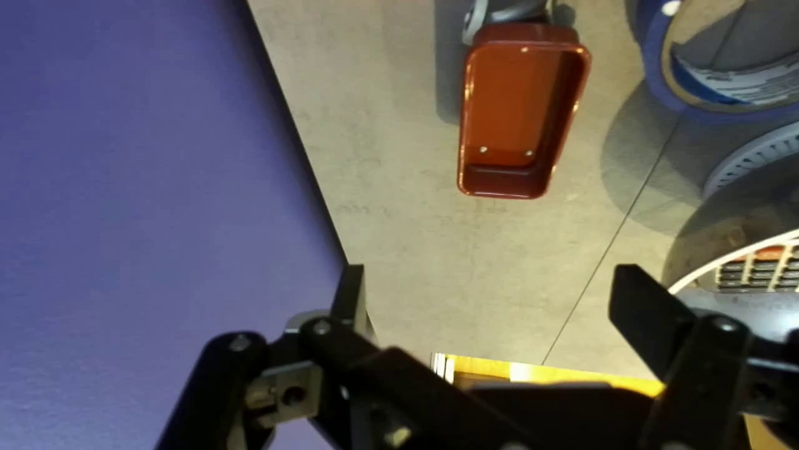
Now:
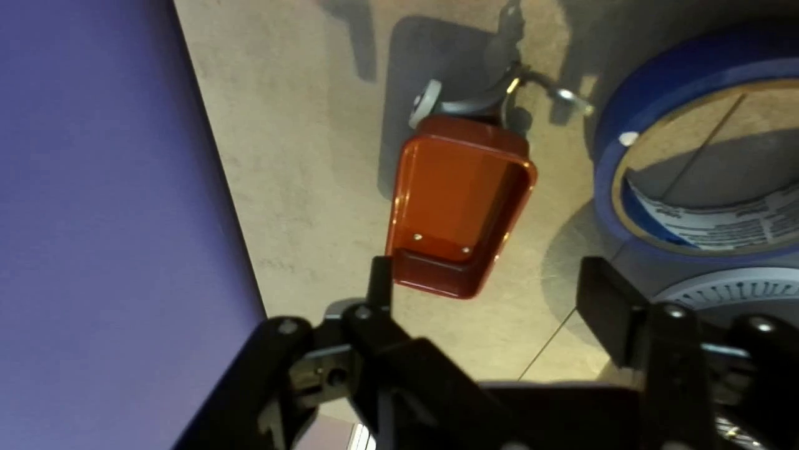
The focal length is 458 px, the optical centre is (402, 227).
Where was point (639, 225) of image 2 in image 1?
[691, 93]
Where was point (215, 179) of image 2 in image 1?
[288, 137]
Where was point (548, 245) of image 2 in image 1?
[604, 137]
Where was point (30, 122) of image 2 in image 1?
[150, 104]
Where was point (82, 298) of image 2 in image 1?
[206, 254]
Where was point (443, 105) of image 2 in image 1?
[493, 15]
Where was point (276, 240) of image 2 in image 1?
[350, 184]
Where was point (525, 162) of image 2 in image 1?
[579, 50]
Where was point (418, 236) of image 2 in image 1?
[484, 148]
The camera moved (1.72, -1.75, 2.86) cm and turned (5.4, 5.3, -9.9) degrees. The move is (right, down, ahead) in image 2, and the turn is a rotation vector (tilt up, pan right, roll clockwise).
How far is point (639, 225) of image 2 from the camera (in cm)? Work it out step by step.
In image 1: (691, 93)
Lens distortion: small
With the camera's turn undone = (691, 93) rotated by (-5.4, -5.3, 9.9) degrees = (644, 188)
Parallax in y = 188 - 225 = -37 px
Pixels from centre = 188 - 227 = -39 px
Depth = (focal length · move down - pixels from centre · move ahead) / parallax = (458 · (-1.75) - (-39) · 2.86) / (-37) = (-801.5 - (-111.54)) / (-37) = -689.96 / (-37) = 18.6 cm
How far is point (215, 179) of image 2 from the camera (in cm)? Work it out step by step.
In image 1: (288, 137)
Lens distortion: small
With the camera's turn undone = (288, 137) rotated by (-5.4, -5.3, 9.9) degrees = (258, 157)
Parallax in x = 258 - 215 = 43 px
Pixels from centre = 258 - 402 = -144 px
Depth = (focal length · move right - pixels from centre · move ahead) / parallax = (458 · 1.72 - (-144) · 2.86) / 43 = (787.76 - (-411.84)) / 43 = 1199.6 / 43 = 27.9 cm
